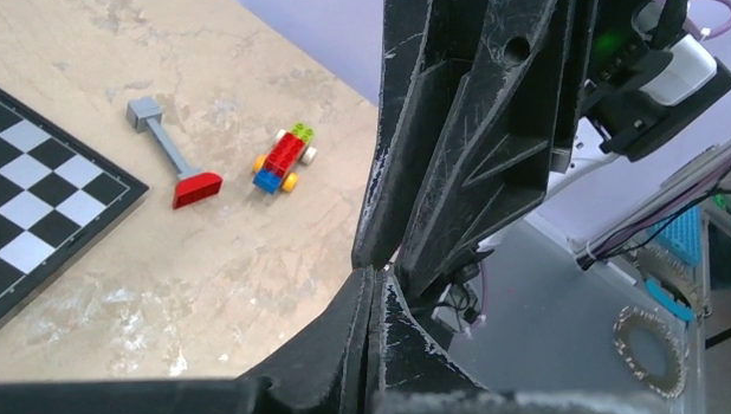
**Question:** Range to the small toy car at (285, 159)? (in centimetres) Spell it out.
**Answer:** Sixty-nine centimetres.

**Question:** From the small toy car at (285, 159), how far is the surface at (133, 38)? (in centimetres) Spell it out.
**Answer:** Thirty-two centimetres.

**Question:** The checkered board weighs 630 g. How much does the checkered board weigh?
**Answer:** 630 g

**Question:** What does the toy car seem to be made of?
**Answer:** It seems to be made of plastic.

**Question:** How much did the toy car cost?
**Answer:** I can't tell its price from the photo.

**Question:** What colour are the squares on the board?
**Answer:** Black and white

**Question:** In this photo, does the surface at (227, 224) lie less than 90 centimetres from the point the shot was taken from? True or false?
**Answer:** True.

